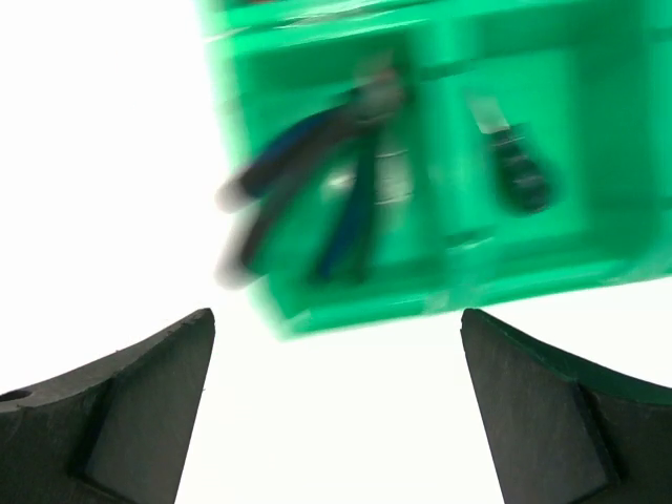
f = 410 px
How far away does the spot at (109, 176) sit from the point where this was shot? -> 293 mm
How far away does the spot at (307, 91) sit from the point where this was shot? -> 286 mm
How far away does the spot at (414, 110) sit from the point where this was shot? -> 238 mm
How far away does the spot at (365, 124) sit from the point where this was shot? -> 236 mm
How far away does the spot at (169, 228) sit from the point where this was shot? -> 298 mm
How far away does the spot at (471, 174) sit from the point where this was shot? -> 224 mm
